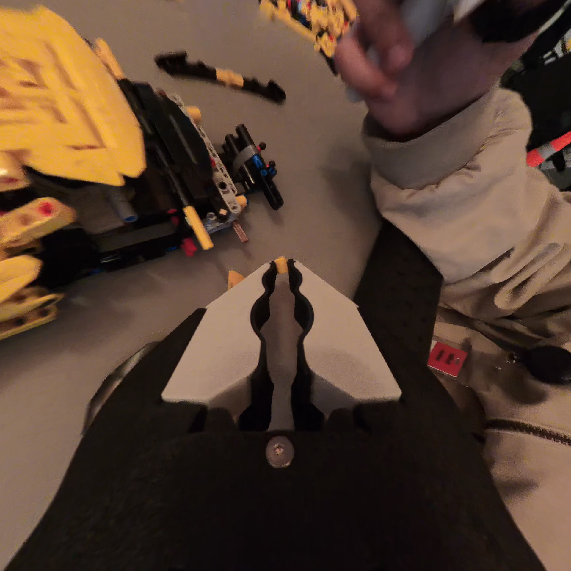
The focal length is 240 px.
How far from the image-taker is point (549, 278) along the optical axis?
0.244 m

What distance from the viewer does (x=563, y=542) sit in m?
0.145

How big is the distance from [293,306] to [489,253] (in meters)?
0.215

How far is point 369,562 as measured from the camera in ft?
0.122

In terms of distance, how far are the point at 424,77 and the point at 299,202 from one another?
0.392ft

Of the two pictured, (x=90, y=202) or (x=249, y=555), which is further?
(x=90, y=202)

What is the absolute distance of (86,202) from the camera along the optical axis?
0.391 ft

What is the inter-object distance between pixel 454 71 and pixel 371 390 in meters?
0.208

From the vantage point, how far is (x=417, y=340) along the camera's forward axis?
0.224 meters

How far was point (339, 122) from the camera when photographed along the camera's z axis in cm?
27.9

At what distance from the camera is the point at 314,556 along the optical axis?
0.123 feet

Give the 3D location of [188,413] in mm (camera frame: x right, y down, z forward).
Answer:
(-24, 32, 60)

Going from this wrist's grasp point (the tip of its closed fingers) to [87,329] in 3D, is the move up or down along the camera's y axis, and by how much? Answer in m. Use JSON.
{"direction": "down", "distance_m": 0.037}

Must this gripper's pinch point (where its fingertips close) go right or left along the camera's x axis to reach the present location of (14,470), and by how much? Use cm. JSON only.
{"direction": "left", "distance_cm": 11.7}

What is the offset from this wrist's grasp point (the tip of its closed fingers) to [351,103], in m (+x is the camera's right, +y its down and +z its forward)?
(0.084, -0.215, 0.150)

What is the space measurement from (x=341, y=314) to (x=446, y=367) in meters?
0.243

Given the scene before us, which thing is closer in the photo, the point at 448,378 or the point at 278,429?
the point at 278,429

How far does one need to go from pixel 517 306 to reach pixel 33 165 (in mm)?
370

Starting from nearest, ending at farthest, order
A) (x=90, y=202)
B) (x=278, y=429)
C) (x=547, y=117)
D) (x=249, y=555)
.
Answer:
(x=249, y=555) < (x=90, y=202) < (x=278, y=429) < (x=547, y=117)

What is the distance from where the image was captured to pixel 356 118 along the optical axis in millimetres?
300

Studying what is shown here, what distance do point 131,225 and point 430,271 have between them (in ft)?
0.913

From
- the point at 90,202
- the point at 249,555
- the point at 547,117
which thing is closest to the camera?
the point at 249,555

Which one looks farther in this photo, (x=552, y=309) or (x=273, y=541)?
(x=552, y=309)

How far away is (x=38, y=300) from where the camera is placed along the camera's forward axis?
0.287 feet

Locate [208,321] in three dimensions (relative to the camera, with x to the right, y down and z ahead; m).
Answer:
(-0.028, 0.013, 0.089)

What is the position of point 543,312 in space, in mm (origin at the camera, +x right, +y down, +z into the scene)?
(291, 30, 270)

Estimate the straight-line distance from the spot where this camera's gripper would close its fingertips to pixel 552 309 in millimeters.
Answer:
313
